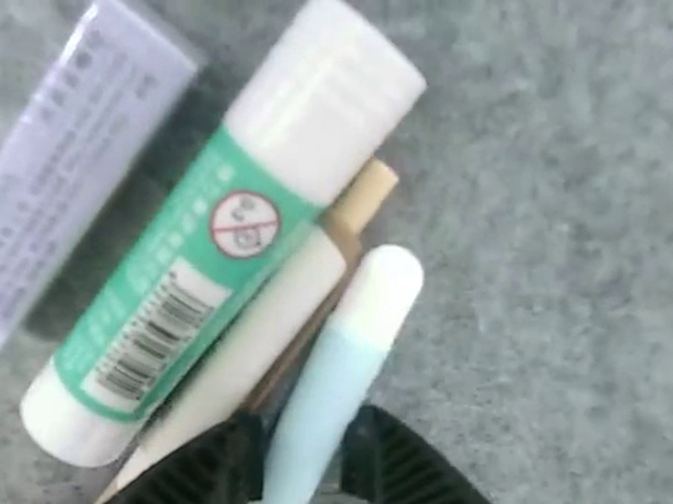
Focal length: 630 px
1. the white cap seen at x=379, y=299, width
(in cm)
1 cm
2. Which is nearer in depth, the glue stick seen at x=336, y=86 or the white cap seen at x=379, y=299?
the glue stick
